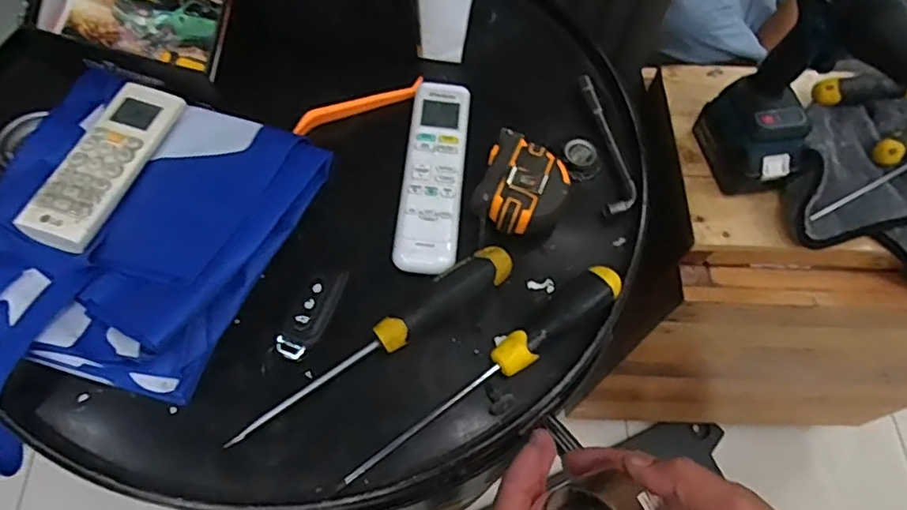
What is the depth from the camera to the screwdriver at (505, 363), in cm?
43.5
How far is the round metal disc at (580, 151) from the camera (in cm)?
53.6
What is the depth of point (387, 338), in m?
0.421
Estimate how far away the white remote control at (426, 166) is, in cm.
50.1
